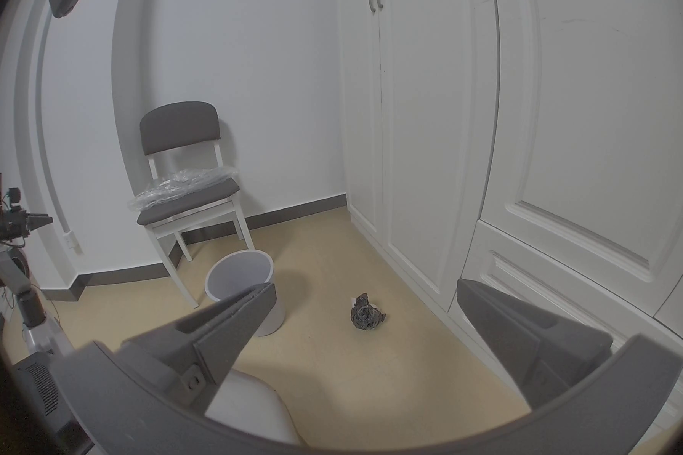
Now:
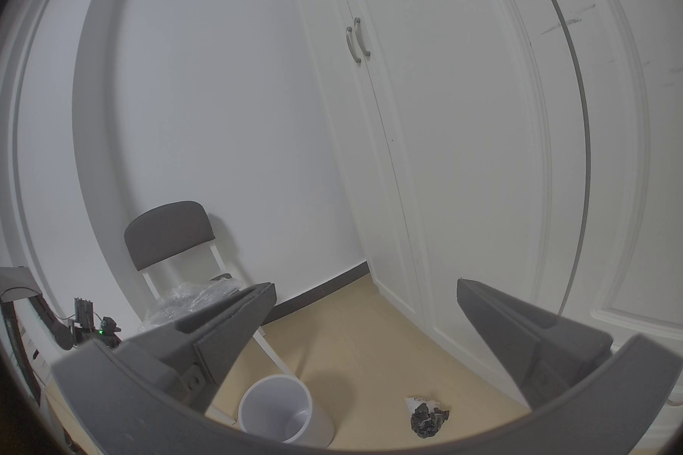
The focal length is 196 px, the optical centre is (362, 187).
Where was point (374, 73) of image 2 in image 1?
[382, 21]
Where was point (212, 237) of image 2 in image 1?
[218, 137]
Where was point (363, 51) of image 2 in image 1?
[378, 4]
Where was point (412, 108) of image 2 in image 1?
[402, 47]
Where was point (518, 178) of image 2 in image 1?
[456, 93]
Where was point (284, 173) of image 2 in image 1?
[292, 97]
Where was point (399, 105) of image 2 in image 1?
[394, 45]
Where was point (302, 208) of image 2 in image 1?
[301, 131]
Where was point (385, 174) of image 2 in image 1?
[374, 99]
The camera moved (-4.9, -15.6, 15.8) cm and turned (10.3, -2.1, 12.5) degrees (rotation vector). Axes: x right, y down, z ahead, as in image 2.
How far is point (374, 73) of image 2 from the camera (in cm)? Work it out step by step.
Same point in image 1: (382, 21)
Lens distortion: too large to triangulate
Depth ≈ 42.8 cm
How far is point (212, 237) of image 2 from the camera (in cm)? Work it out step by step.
Same point in image 1: (218, 137)
Lens distortion: too large to triangulate
Depth ≈ 70.6 cm
